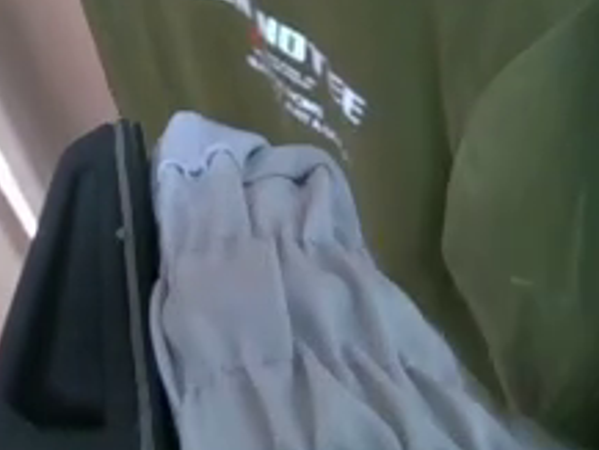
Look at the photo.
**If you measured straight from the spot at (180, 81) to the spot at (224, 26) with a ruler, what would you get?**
Approx. 0.074 m

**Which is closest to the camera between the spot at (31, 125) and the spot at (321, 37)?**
The spot at (321, 37)

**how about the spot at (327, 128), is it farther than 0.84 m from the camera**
No

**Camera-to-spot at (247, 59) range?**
Approx. 0.478 m

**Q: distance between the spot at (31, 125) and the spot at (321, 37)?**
Approx. 0.354 m

